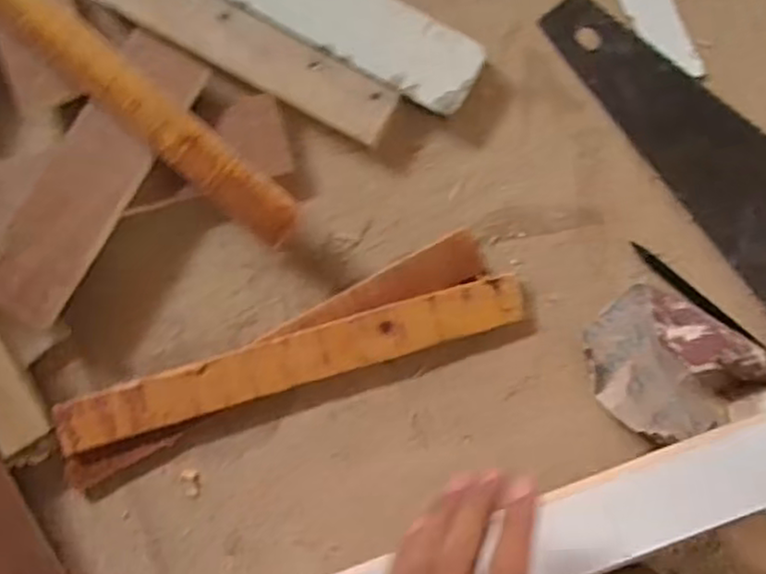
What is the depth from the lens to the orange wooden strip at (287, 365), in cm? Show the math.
Edges: (57, 433), (521, 291)
True size across the line of sight ≈ 31.1 cm
Size in pixels = √((521 − 57)² + (433 − 291)²) = 485 px
Focal length ≈ 700 px
Depth = focal length × true size ÷ size in pixels = 700 × 31.1 ÷ 485 = 44.9 cm
